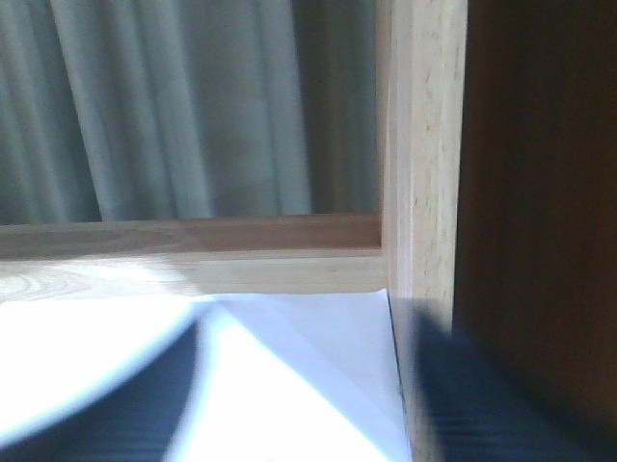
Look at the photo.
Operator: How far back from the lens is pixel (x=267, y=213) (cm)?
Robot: approx. 62.1 cm
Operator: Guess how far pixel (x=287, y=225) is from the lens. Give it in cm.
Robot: approx. 45.0 cm
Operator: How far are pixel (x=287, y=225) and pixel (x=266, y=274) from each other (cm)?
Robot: approx. 8.2 cm
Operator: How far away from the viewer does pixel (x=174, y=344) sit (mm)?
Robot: approx. 95 mm
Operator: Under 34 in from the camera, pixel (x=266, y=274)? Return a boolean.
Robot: true
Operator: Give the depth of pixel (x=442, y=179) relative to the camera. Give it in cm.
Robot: approx. 16.9 cm
